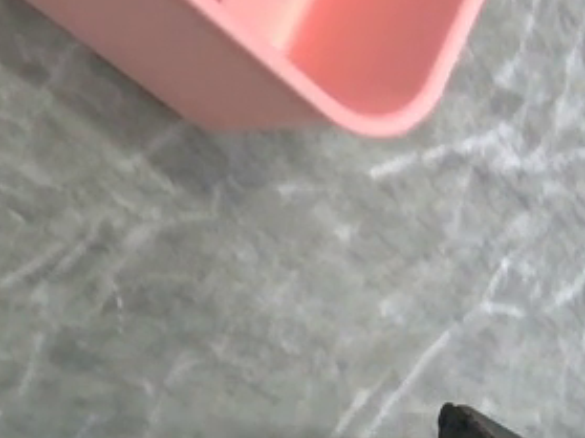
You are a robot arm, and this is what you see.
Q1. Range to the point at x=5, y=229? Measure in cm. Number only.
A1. 24.5

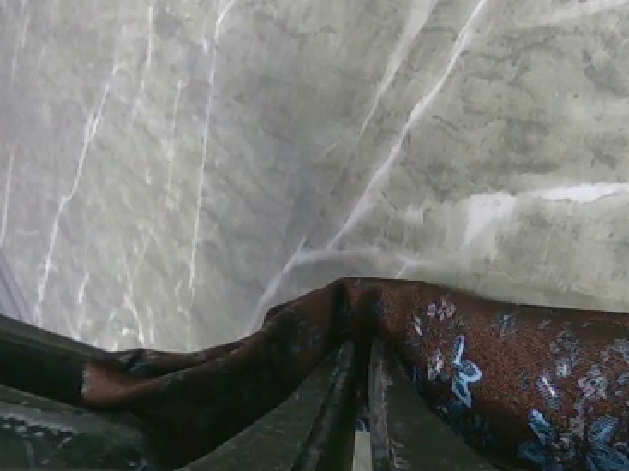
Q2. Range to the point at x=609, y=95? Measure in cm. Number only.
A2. 10.3

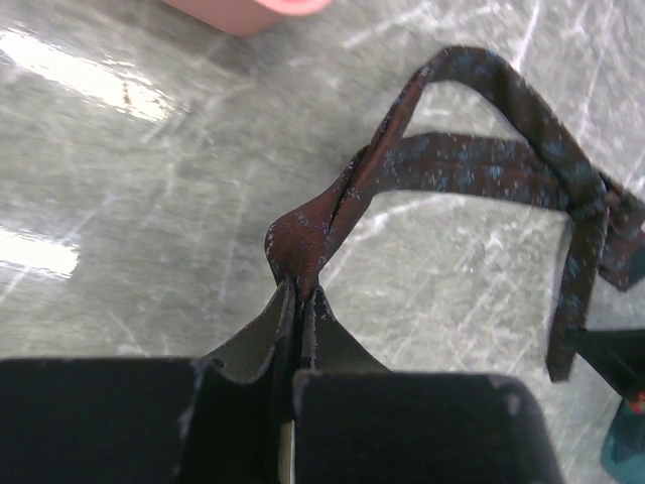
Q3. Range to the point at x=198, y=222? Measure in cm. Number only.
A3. 25.4

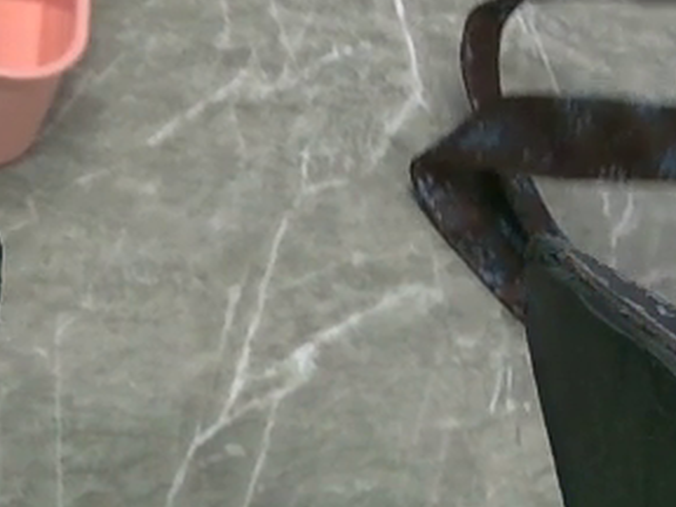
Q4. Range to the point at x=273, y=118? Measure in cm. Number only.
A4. 49.6

